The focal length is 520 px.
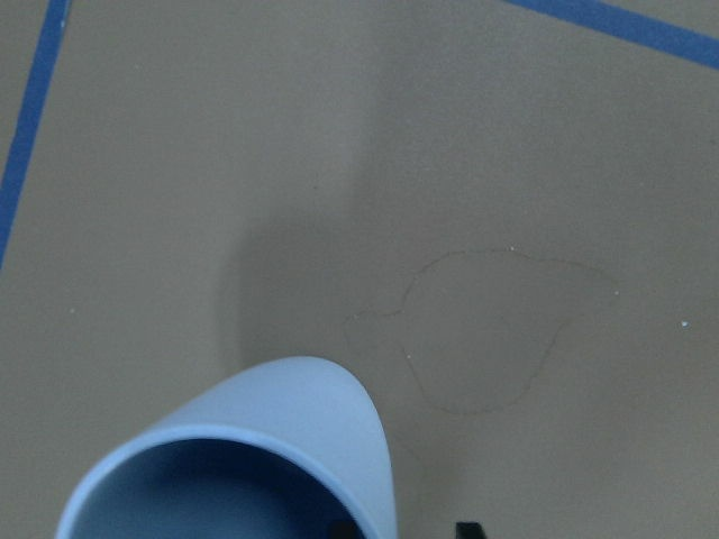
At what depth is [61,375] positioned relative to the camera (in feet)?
0.745

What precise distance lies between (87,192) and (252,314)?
87 millimetres

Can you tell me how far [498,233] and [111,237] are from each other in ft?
0.525

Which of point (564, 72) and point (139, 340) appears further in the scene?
point (139, 340)

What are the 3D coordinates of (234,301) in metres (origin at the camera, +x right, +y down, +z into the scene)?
(-0.052, 0.014, 0.216)

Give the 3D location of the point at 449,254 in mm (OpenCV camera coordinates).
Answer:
(36, -5, 206)

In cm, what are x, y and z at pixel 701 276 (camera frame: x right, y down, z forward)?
(13.1, 0.3, 19.8)

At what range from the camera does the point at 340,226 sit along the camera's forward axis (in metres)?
0.209

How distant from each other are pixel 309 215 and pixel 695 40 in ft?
0.521

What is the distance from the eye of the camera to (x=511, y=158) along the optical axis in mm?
201

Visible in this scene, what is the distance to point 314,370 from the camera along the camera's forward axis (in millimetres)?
200

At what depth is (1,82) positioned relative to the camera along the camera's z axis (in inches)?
8.55

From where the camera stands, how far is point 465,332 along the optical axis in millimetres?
208

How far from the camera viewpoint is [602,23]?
0.633 feet

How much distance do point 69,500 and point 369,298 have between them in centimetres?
16.5

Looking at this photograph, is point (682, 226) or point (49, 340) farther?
point (49, 340)

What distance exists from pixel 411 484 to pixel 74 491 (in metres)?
0.151

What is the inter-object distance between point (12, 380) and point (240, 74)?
16.8 cm

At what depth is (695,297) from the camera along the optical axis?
19.9 cm

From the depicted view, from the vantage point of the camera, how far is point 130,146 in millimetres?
214

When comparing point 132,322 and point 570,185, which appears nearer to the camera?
point 570,185
